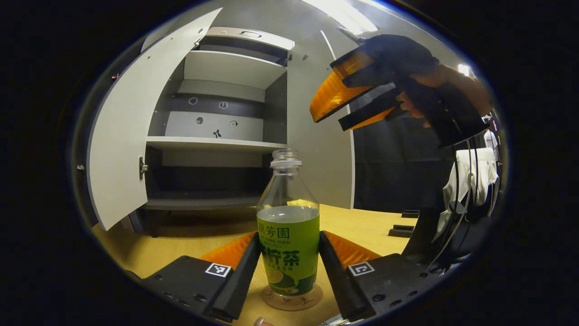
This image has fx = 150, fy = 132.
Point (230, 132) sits 25.4 in from the camera.
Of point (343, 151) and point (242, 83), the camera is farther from point (242, 83).
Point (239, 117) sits 26.2 in from the camera.
